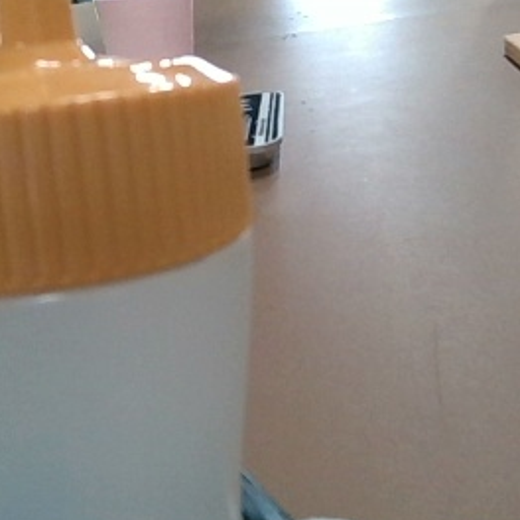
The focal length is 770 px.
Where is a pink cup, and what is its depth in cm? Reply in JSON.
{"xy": [146, 22], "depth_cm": 54.3}
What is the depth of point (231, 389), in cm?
9.0
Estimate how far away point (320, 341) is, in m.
0.32
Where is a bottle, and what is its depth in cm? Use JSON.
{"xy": [32, 213], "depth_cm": 7.2}
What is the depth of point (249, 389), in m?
0.29
